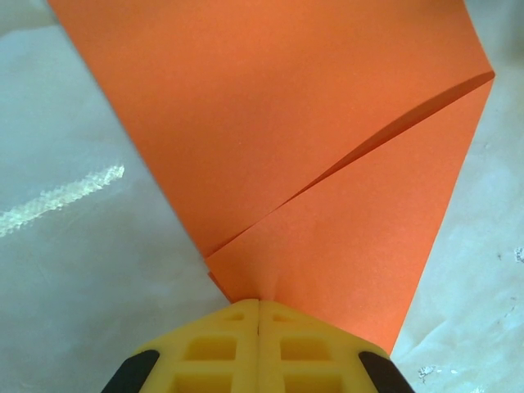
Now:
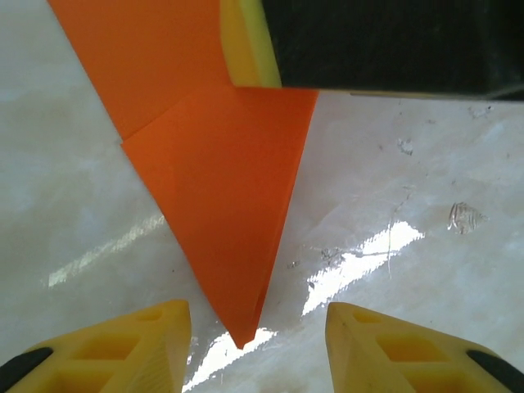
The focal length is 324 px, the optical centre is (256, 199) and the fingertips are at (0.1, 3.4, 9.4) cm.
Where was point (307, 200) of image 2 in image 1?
[415, 317]
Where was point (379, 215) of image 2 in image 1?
[481, 329]
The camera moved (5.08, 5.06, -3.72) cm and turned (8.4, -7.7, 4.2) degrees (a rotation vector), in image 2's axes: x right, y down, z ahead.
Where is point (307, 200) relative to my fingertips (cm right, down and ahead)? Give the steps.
In image 1: (415, 317)
Lens distortion: small
With the camera's turn undone = (415, 317) rotated by (-8.4, 7.7, -4.2) degrees = (499, 372)
Disparity in x = 499 - 307 = 192 px
Pixels from centre = 499 - 256 = 243 px
Depth = (focal length × move right - pixels from centre × move ahead) / disparity = (324 × 5.08 - 243 × (-3.72)) / 192 = (1645.92 - (-903.96)) / 192 = 2549.88 / 192 = 13.3 cm
Right of the camera = (x - centre x) × depth / focal length = (307 - 256) × 13.3 / 324 = 2.1 cm
Down from the camera = (y - centre y) × depth / focal length = (200 - 199) × 13.3 / 324 = 0.0 cm
From the fingertips = (right, down, depth) - fingertips = (2.1, 0.0, 13.3) - (0.1, 3.4, 9.4) = (2.0, -3.4, 3.9) cm
Between the fingers? no
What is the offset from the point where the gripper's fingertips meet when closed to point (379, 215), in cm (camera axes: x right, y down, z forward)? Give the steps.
In image 1: (481, 329)
Lens distortion: small
With the camera's turn undone = (481, 329) rotated by (-8.4, 7.7, -4.2) degrees = (588, 386)
Disparity in x = 588 - 379 = 209 px
Pixels from centre = 588 - 256 = 332 px
Depth = (focal length × move right - pixels from centre × move ahead) / disparity = (324 × 5.08 - 332 × (-3.72)) / 209 = (1645.92 - (-1235.04)) / 209 = 2880.96 / 209 = 13.8 cm
Right of the camera = (x - centre x) × depth / focal length = (379 - 256) × 13.8 / 324 = 5.2 cm
Down from the camera = (y - centre y) × depth / focal length = (215 - 199) × 13.8 / 324 = 0.7 cm
From the fingertips = (right, down, depth) - fingertips = (5.2, 0.7, 13.8) - (0.1, 3.4, 9.4) = (5.1, -2.7, 4.4) cm
Between the fingers? no
